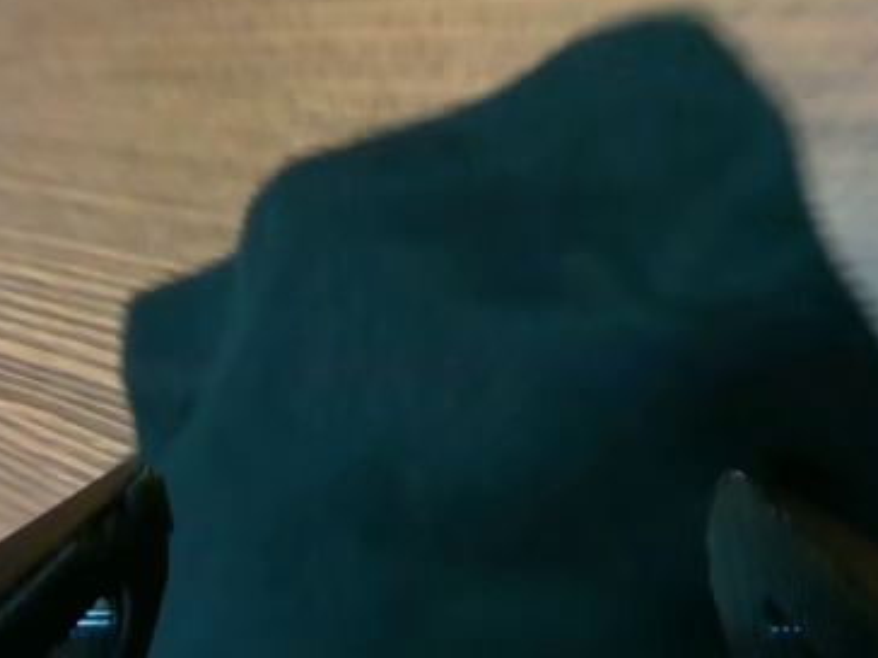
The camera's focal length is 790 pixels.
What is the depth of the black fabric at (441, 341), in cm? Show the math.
Physical span ≈ 15.9 cm
Edges: (126, 348), (871, 333)
Span in pixels = sqrt((871 - 126)^2 + (348 - 333)^2) = 745 px
Distance from the camera = focal length * physical span / span in pixels = 790 * 15.9 / 745 = 16.9 cm
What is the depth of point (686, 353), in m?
0.142
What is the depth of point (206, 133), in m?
0.203
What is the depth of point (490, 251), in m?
0.162
